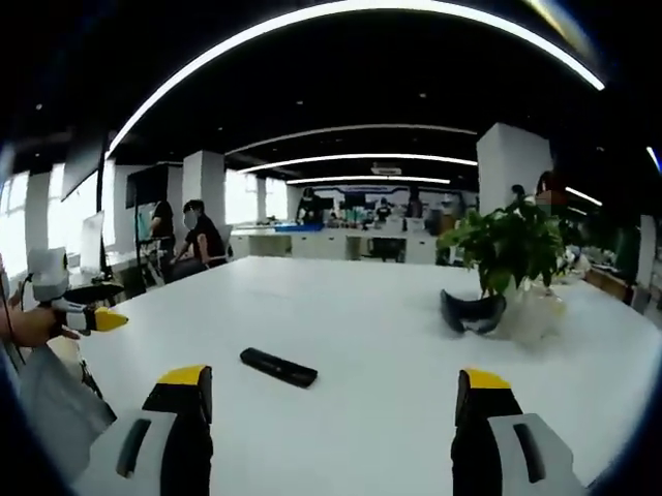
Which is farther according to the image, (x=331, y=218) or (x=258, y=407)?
(x=331, y=218)

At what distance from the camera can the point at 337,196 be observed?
209.08 inches

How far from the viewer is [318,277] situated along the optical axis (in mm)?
880

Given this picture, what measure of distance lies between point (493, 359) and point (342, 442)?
0.327m

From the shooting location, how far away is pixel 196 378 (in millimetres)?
79

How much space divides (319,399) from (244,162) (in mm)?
5469

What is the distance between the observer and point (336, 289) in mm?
741

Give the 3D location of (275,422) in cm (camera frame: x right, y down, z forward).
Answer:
(-7.5, 20.9, 22.8)

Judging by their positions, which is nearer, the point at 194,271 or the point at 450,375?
the point at 450,375

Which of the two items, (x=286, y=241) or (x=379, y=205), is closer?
(x=286, y=241)

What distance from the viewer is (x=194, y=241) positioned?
201.7 cm

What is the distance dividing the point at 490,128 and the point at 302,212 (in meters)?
3.508

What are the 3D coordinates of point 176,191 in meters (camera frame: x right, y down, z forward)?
(-3.176, -1.486, 3.438)

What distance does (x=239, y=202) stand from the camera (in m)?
4.670

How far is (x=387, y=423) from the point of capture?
22.6cm

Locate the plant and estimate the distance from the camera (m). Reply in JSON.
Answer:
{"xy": [508, 244], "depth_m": 0.363}

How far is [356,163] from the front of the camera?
500.0cm

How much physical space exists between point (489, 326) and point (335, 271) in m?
0.691
